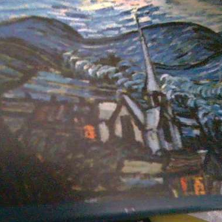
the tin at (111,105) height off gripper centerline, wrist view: up: 5cm
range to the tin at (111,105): 6cm
